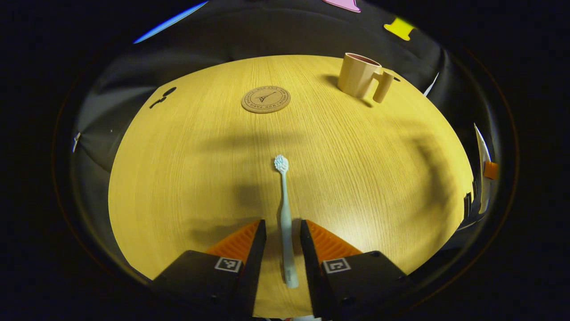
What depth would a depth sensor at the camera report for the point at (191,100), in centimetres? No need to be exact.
24 centimetres.

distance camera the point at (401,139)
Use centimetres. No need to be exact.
20 centimetres.

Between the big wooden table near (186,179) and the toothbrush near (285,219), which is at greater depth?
The big wooden table.

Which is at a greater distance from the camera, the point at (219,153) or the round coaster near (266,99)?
The round coaster near (266,99).

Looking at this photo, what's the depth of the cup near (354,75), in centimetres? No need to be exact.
20 centimetres.

